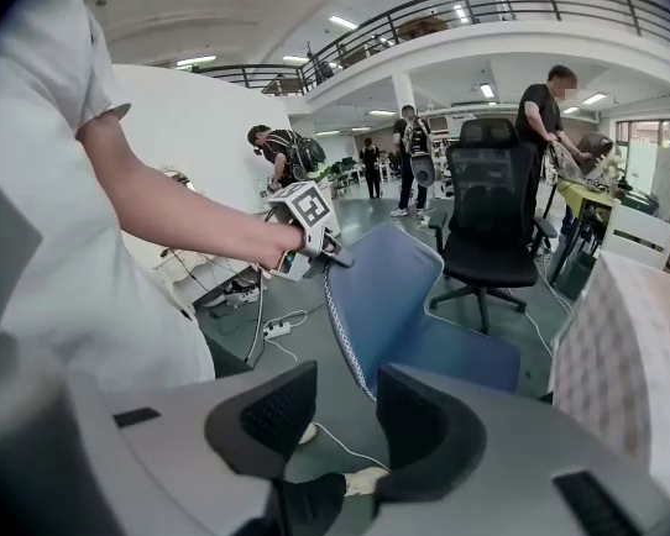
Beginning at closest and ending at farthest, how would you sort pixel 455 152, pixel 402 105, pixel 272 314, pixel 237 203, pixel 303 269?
pixel 303 269, pixel 455 152, pixel 272 314, pixel 237 203, pixel 402 105

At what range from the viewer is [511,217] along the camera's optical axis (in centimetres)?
82.5

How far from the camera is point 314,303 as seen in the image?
1579 mm

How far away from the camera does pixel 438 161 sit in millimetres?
2896

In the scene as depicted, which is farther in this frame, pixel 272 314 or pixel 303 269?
pixel 272 314

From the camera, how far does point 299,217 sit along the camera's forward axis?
28.8 cm

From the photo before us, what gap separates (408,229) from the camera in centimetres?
237.3

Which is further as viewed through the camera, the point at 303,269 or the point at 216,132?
the point at 216,132

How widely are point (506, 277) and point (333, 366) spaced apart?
1.060 metres

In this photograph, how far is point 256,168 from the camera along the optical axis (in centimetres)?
217.2

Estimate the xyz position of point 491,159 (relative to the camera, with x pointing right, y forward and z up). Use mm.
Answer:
(888, 783, 641)

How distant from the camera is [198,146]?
5.404ft

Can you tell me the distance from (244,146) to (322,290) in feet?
6.640

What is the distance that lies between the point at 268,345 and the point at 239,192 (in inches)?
71.80

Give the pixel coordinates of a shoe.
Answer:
[362, 476]

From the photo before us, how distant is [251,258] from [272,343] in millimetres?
1212

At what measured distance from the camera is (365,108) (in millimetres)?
4363

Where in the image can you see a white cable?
[334, 437]

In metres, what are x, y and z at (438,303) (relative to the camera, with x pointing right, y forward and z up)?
(0.734, 1.200, -0.251)
